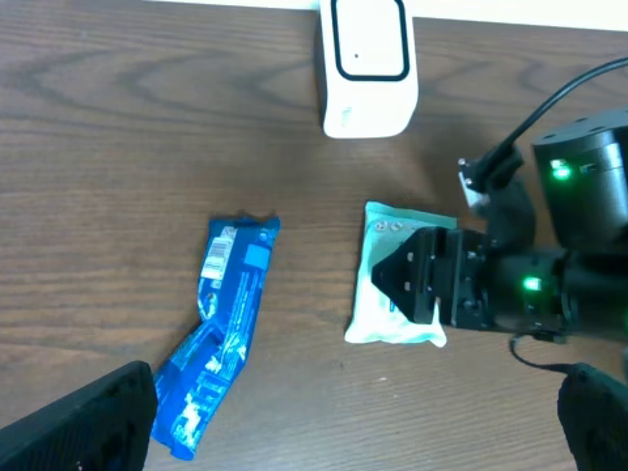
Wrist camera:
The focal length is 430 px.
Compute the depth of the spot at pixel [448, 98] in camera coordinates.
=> 47.1 centimetres
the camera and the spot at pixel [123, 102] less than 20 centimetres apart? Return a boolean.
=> false
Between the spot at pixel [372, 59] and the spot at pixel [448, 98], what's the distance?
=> 13.3 centimetres
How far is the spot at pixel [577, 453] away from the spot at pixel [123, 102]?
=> 43.5 centimetres
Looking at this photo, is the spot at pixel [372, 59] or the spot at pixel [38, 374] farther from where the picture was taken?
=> the spot at pixel [372, 59]
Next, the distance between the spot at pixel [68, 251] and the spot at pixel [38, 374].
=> 9.5 centimetres
